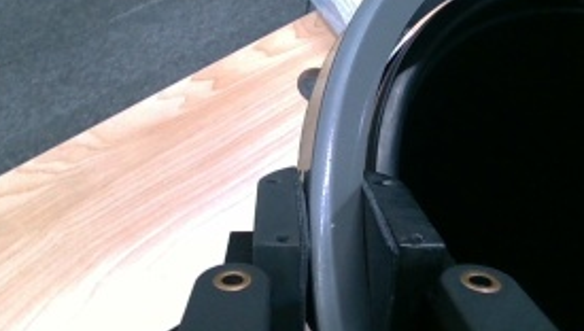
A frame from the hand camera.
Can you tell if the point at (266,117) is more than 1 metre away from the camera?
No.

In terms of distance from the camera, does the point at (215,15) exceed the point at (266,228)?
Yes.

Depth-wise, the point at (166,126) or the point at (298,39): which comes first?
point at (166,126)

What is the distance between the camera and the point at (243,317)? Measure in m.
0.062

